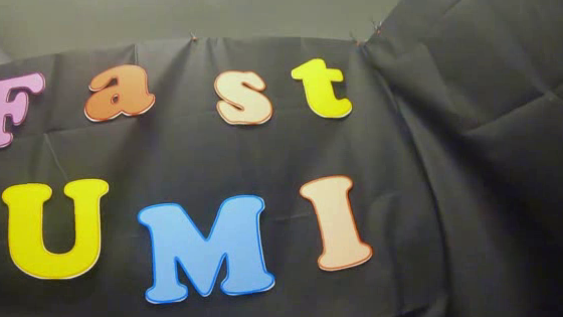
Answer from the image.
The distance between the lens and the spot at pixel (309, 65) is 47.7 inches.
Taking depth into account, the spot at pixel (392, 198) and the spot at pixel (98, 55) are 45.8 inches apart.
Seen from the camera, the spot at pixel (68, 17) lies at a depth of 82.2 inches.
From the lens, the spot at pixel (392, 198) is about 39.2 inches away.
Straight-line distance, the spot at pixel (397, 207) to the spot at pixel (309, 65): 25.7 inches.
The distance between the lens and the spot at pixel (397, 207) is 38.7 inches.
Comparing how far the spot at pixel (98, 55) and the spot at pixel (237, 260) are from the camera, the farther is the spot at pixel (98, 55).
